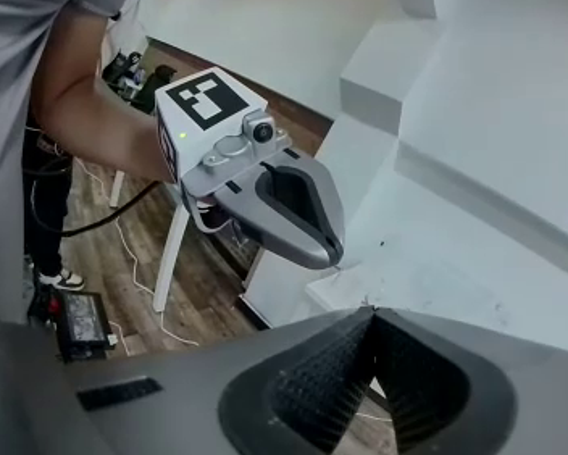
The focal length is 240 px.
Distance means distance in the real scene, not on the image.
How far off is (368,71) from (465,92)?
0.514m

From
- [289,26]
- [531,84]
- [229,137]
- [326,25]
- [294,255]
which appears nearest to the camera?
[294,255]

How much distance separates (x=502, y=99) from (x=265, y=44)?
1880 millimetres

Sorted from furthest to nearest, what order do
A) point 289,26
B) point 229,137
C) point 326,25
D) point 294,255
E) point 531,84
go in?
point 289,26 > point 326,25 > point 531,84 > point 229,137 > point 294,255

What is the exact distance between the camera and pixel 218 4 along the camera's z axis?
245.6 centimetres

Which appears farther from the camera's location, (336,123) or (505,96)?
(336,123)

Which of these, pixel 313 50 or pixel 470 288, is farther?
pixel 313 50

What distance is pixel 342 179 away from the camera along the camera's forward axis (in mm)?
1276

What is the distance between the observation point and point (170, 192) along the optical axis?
8.416 feet

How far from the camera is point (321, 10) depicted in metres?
1.464

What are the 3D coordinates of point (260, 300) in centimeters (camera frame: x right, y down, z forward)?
(-16.2, 47.4, 164.6)

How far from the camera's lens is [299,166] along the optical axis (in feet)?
0.698

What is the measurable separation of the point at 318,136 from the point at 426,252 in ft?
3.285

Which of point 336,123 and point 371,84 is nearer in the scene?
point 371,84

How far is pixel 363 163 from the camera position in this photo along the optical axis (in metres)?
1.195

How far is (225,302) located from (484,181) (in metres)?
1.719

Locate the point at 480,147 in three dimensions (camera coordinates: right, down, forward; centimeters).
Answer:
(87.9, -36.6, 83.6)

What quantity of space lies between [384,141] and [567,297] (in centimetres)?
129.5

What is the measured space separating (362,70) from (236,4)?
2257 millimetres

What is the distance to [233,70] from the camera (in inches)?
80.69

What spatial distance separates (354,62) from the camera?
1.072m

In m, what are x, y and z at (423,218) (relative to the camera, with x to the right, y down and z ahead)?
(0.730, -0.036, 1.153)

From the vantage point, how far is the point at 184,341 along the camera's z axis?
4.388ft
